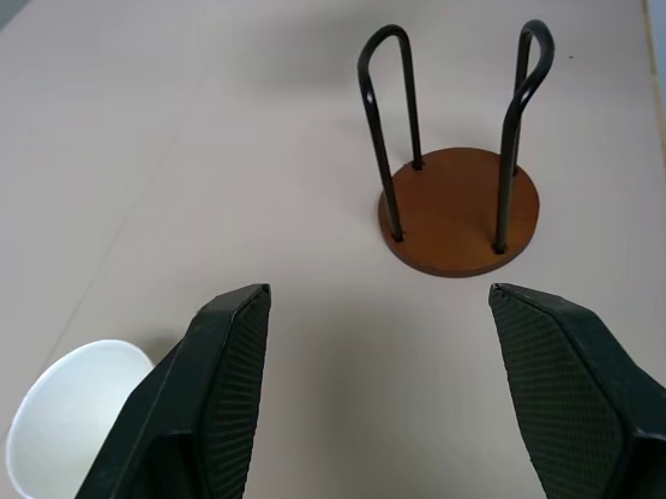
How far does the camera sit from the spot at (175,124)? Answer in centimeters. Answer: About 43 centimeters.
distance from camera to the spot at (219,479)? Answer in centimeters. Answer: About 7 centimeters.
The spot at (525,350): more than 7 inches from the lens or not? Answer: No.
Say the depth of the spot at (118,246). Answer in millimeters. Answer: About 374 millimeters.
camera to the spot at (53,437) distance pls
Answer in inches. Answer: About 9 inches.
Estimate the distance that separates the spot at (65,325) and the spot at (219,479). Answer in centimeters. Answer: About 33 centimeters.
